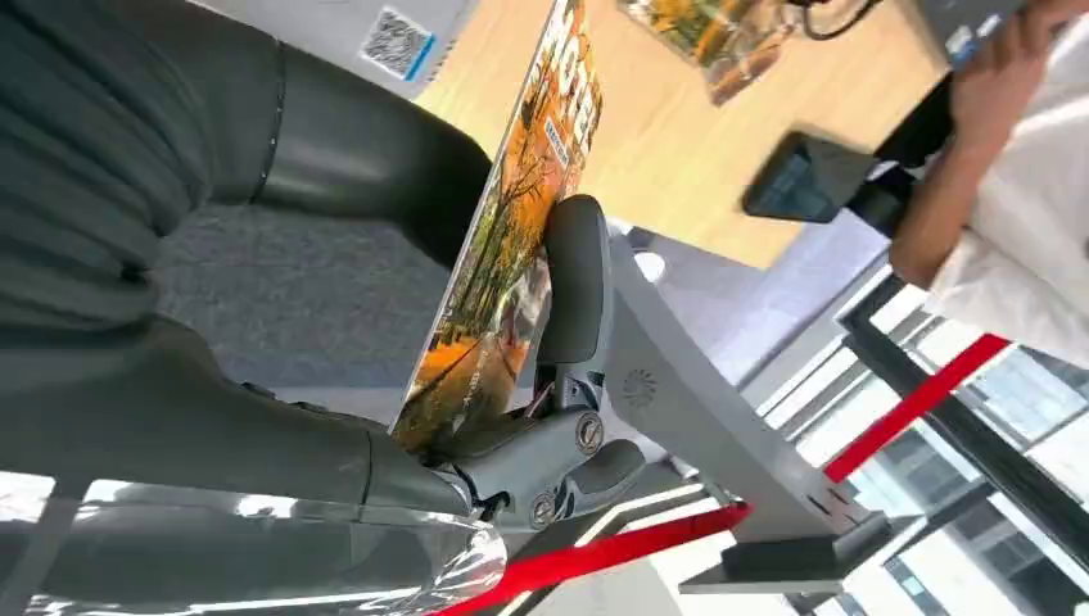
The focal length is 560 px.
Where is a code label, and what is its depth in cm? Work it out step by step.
Position in the image: (388, 39)
Edge pixels: (369, 29), (425, 61)
Apparent span = sqrt((425 - 369)^2 + (61 - 29)^2) = 64 px
Real span ≈ 2.4 cm
Distance from the camera = focal length * real span / apparent span = 560 * 2.4 / 64 = 21.0 cm
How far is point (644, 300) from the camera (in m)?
1.350
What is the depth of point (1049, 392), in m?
2.711
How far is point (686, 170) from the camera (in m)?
0.407
